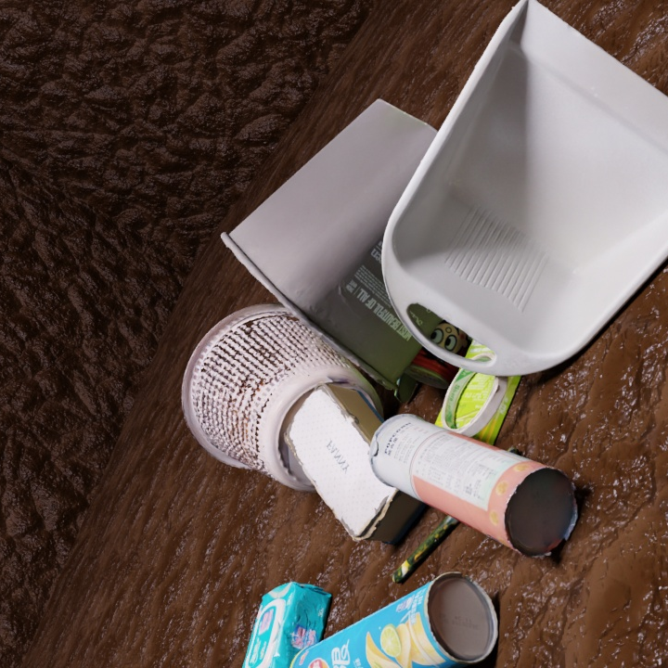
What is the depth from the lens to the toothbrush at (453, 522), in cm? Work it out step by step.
Opposite edges: (519, 450), (394, 582)
Real size across the line of sight ≈ 16.6 cm
Apparent size = √((519 - 394)² + (582 - 450)²) = 182 px
Focal length ≈ 850 px
Distance from the camera = focal length × real size / apparent size = 850 × 16.6 / 182 = 77.5 cm
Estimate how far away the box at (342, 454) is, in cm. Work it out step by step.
Opposite edges: (316, 387), (393, 543)
Real size across the line of sight ≈ 17.9 cm
Apparent size = √((393 - 316)² + (543 - 387)²) = 174 px
Distance from the camera = focal length × real size / apparent size = 850 × 17.9 / 174 = 87.4 cm
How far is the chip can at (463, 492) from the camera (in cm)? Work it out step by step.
Opposite edges: (370, 446), (575, 524)
Real size across the line of sight ≈ 18.3 cm
Apparent size = √((575 - 370)² + (524 - 446)²) = 219 px
Distance from the camera = focal length × real size / apparent size = 850 × 18.3 / 219 = 71.0 cm
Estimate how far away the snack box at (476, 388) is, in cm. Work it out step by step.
Opposite edges: (491, 350), (455, 432)
Real size across the line of sight ≈ 8.8 cm
Apparent size = √((491 - 455)² + (432 - 350)²) = 90 px
Distance from the camera = focal length × real size / apparent size = 850 × 8.8 / 90 = 83.1 cm
